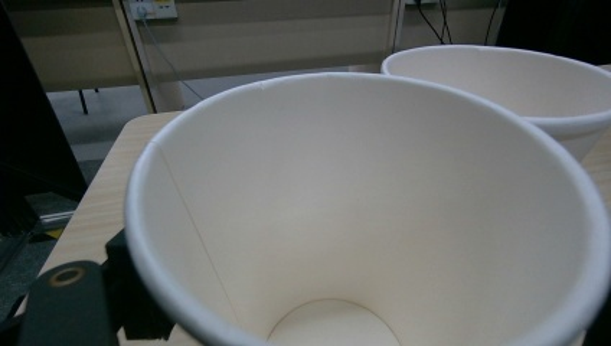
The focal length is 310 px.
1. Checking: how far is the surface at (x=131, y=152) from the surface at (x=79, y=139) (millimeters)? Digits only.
1822
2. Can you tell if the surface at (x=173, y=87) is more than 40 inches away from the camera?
Yes.
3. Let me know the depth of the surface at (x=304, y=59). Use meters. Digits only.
1.519
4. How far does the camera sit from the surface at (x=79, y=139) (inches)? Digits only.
68.5
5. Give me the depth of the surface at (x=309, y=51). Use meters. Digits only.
1.499
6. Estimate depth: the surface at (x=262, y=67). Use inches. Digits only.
59.3
